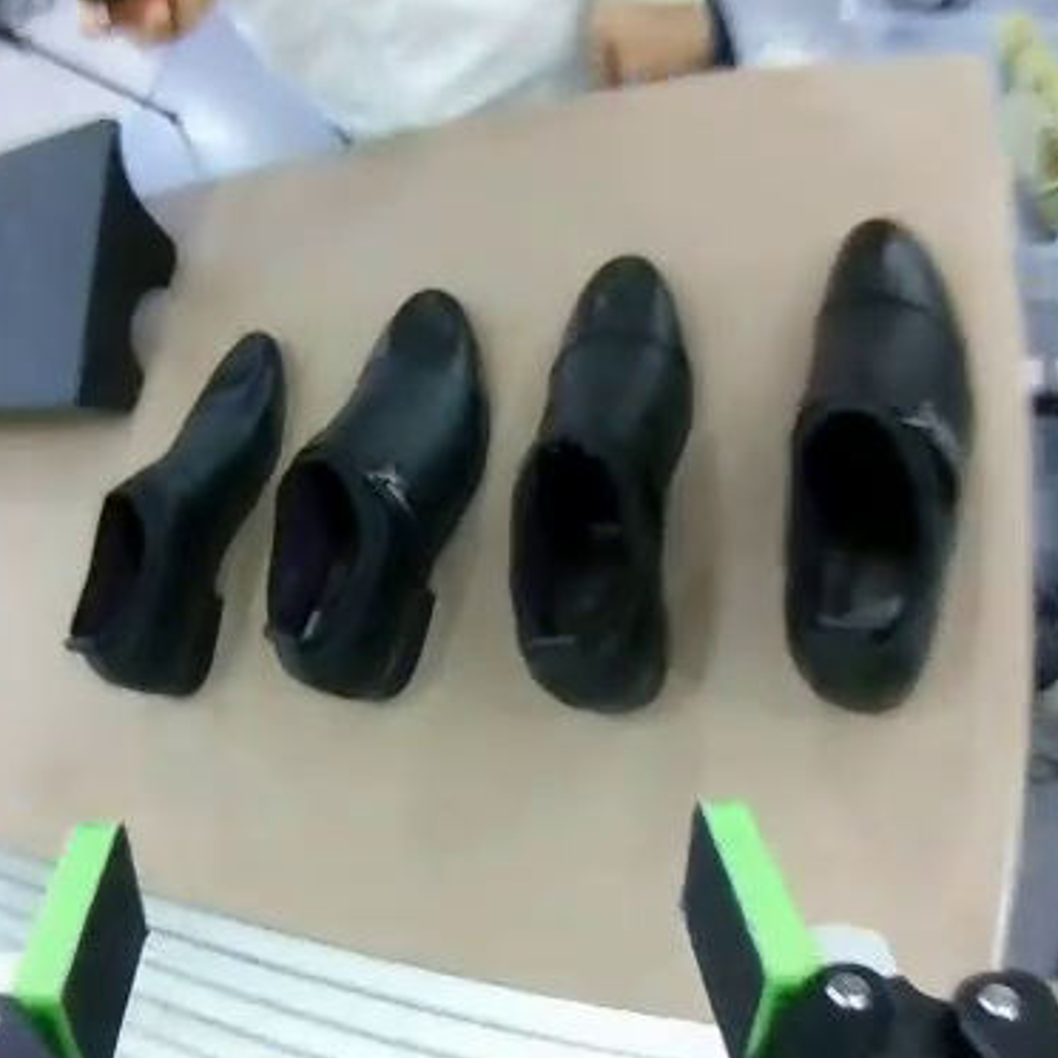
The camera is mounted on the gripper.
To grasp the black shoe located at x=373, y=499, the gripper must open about 4 inches.
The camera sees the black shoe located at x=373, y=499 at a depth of 22 inches.
